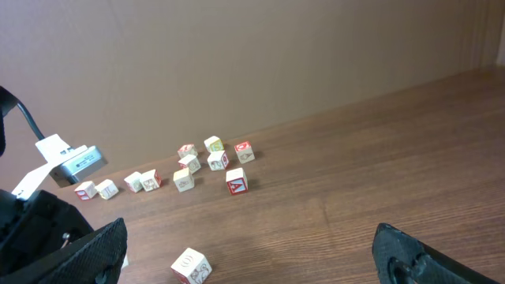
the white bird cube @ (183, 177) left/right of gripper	left
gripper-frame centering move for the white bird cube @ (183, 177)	12.6 cm left, then 18.7 cm down
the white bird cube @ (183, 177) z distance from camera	47.7 cm
